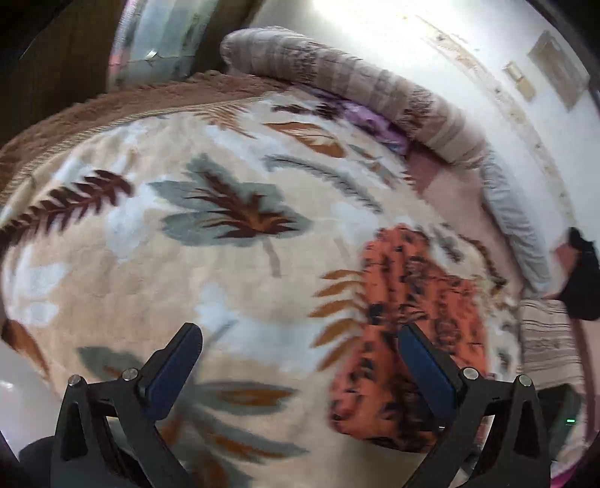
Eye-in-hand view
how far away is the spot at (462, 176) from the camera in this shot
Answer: 54.3 centimetres.
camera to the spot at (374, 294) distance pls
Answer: 21.0 centimetres.
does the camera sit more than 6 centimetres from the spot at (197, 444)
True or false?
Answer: True.
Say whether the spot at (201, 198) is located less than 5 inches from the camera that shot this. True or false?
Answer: False.
